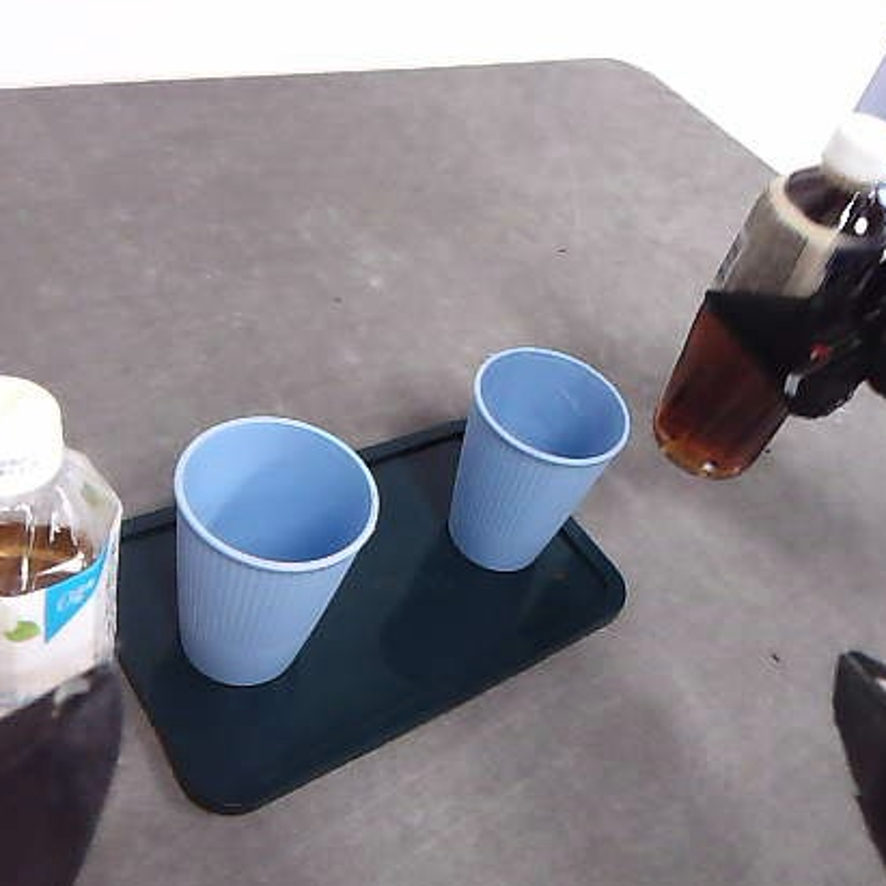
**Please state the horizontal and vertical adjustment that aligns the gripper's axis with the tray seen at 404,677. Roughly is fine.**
left: 4 cm and down: 21 cm

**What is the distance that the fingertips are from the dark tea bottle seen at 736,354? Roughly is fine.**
~42 cm

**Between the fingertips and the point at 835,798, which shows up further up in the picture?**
the fingertips

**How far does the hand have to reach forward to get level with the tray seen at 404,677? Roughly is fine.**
~31 cm

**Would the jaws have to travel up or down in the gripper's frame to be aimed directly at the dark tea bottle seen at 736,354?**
down

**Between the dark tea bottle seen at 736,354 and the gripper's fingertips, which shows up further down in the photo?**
the gripper's fingertips

